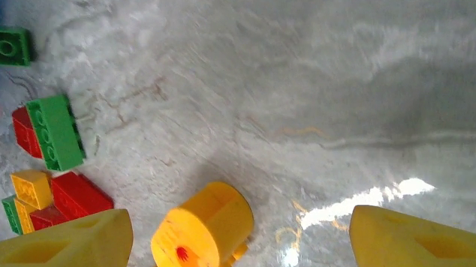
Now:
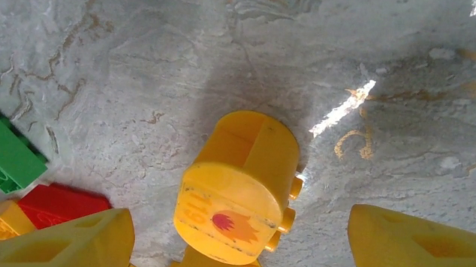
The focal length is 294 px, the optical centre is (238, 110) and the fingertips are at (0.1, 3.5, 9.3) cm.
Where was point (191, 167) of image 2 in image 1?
[176, 208]
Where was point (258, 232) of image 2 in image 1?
out of view
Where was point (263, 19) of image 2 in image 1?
[253, 136]
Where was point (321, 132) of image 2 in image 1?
[270, 220]
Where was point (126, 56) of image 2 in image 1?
[167, 118]
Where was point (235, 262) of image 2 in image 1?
out of view
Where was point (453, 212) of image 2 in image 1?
out of view
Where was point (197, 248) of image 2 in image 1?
out of view
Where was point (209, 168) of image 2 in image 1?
[186, 214]
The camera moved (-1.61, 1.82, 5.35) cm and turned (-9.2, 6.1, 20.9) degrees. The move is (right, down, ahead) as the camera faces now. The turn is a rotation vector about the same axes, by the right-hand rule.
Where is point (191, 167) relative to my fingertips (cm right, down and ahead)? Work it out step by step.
Match in image 1: (176, 208)
Lens distortion: small
With the camera's turn undone = (176, 208) rotated by (9.2, -6.1, -20.9) degrees = (177, 181)
Shift in x = 177 - 191 = -14 px
Pixels from centre = 177 - 238 = -61 px
Depth = (focal length · move right - pixels from centre · move ahead) / shift = (294 · (-1.61) - (-61) · 5.35) / (-14) = (-473.34 - (-326.35)) / (-14) = -146.99 / (-14) = 10.5 cm
Right of the camera = (x - centre x) · depth / focal length = (191 - 238) · 10.5 / 294 = -1.7 cm
Down from the camera = (y - centre y) · depth / focal length = (167 - 110) · 10.5 / 294 = 2.0 cm
Offset = (right, down, depth) - fingertips = (-1.7, 2.0, 10.5) - (0.1, 3.5, 9.3) = (-1.8, -1.5, 1.2) cm
Would closing now pinch that exact spot? no
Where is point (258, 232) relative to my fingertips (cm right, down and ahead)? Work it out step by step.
Match in image 1: out of view, so can't triangulate
Estimated depth ≈ 10.6 cm
Right of the camera = (x - centre x) · depth / focal length = (258 - 238) · 10.6 / 294 = 0.7 cm
Down from the camera = (y - centre y) · depth / focal length = (232 - 110) · 10.6 / 294 = 4.4 cm
Offset = (right, down, depth) - fingertips = (0.7, 4.4, 10.6) - (0.1, 3.5, 9.3) = (0.6, 0.9, 1.3) cm
Would closing now pinch that exact spot? maybe
